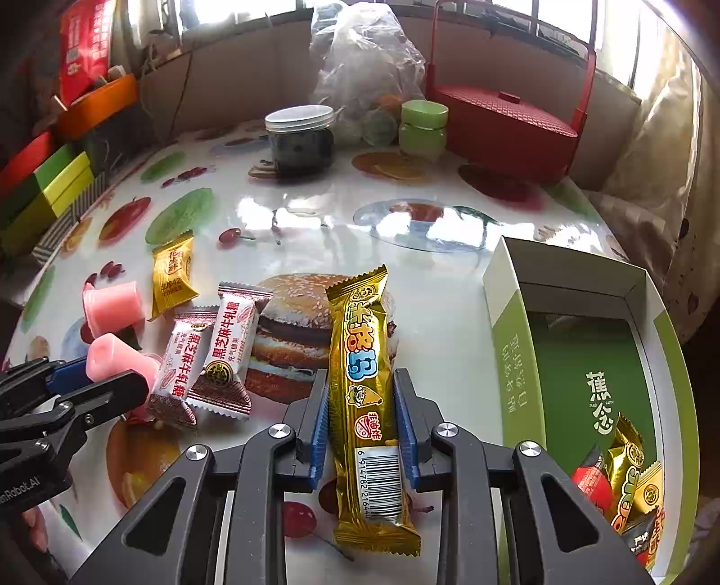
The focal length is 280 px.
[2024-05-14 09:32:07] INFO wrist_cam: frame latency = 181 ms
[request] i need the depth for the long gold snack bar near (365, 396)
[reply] Roughly 103 millimeters from the viewpoint.
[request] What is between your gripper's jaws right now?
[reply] A long gold snack packet
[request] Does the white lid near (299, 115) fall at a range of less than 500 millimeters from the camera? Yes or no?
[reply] Yes.
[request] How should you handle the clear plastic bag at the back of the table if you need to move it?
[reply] Grip it gently by the gathered top and lift slowly so it doesn't tear or spill.
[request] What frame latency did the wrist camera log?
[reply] The wrist camera logged a frame latency of 181 ms.
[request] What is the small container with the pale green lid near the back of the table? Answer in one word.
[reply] Jar
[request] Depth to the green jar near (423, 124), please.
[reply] About 235 millimeters.
